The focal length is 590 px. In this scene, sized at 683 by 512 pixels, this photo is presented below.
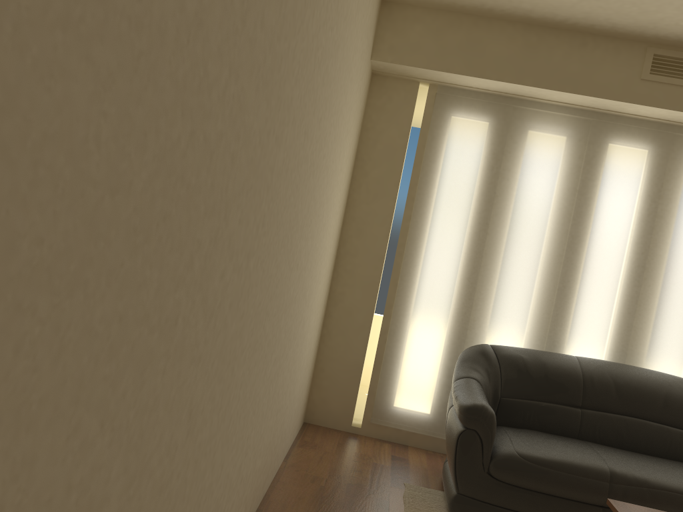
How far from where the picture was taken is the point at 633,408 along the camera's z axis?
12.2 feet

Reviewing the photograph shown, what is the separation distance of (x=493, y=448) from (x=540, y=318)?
122 centimetres

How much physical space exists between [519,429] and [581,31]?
2575 mm

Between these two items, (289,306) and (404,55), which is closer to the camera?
(289,306)

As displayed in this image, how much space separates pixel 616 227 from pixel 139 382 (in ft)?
12.5

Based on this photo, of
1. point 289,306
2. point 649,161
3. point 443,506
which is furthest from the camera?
point 649,161

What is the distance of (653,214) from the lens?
409 cm

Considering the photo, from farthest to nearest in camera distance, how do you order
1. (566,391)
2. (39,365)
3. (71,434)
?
1. (566,391)
2. (71,434)
3. (39,365)

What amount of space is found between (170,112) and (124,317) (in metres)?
0.36

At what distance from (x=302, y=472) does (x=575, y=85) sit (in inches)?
117

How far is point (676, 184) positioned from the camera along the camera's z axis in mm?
4073

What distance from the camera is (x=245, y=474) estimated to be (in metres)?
2.42

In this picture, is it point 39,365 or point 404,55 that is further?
point 404,55

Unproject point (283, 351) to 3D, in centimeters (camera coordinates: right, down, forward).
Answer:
(-27, 45, 277)

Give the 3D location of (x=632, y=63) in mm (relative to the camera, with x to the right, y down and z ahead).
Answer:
(1881, -1247, 3821)

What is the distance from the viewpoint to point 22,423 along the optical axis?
2.49ft

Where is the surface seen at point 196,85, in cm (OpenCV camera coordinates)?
(-27, -32, 111)

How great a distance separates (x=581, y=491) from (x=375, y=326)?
9.48 ft

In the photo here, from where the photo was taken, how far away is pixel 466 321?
4.22 m

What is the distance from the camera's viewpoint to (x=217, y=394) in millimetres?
1704

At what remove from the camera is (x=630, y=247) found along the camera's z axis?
4.11 metres

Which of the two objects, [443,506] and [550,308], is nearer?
[443,506]

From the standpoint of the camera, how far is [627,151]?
4.10 meters
